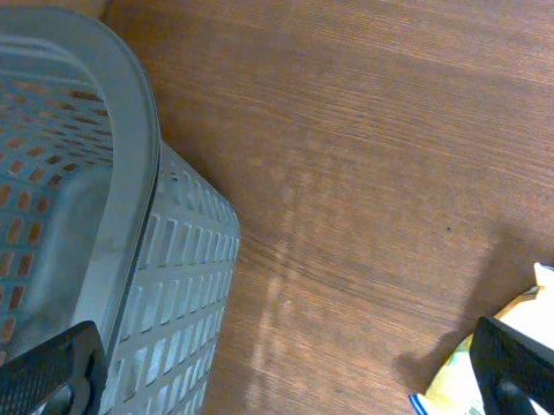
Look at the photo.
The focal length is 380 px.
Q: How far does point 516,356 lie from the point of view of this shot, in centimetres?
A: Close to 7.3 cm.
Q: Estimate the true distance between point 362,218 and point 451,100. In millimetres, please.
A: Somewhere around 159 mm.
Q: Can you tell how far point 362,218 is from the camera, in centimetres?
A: Close to 39.8 cm.
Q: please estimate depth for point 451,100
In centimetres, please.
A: I'd say 39.5 cm.
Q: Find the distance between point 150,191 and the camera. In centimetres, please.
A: About 13.8 cm.
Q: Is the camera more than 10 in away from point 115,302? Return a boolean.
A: False
